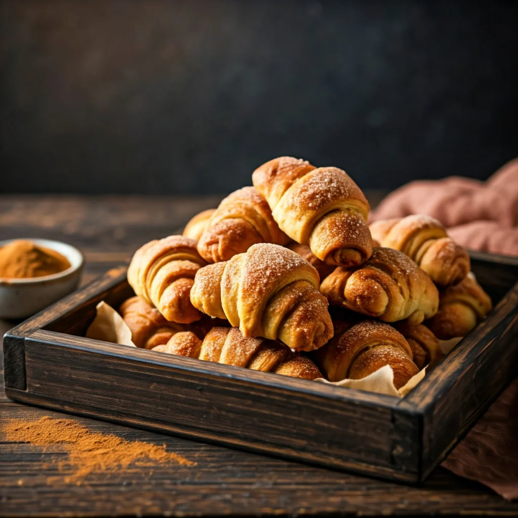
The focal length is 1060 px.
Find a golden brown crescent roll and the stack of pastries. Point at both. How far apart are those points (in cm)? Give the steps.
Golden brown crescent roll: at (242, 352), depth ≈ 67.3 cm
Stack of pastries: at (303, 283), depth ≈ 67.5 cm
Offset across the image ≈ 5.8 cm
Depth offset = 67.5 − 67.3 = 0.2 cm
Straight-line distance = √(offset across the image² + depth offset²) = √(5.8² + 0.2²) = 5.8 cm
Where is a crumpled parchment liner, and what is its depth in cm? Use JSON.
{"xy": [379, 383], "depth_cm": 65.5}
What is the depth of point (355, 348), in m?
0.681
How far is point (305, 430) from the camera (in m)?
0.638
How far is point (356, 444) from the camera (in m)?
0.629
